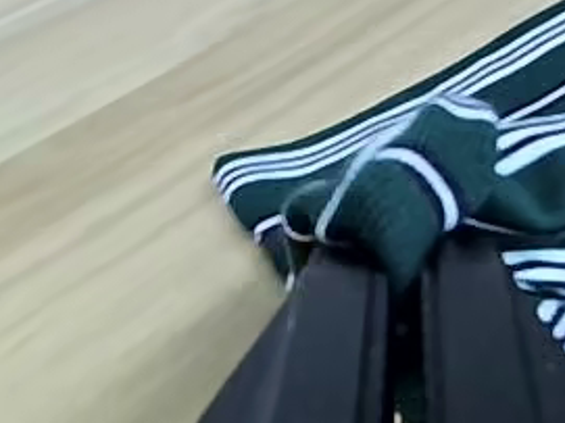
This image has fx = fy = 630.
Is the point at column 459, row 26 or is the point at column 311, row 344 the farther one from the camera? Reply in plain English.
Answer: Farther: the point at column 459, row 26
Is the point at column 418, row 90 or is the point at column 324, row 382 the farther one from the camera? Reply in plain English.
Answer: Farther: the point at column 418, row 90
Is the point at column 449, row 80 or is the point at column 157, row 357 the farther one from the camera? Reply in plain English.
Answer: Farther: the point at column 449, row 80
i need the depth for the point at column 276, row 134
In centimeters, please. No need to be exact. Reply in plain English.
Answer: Around 20 centimeters.
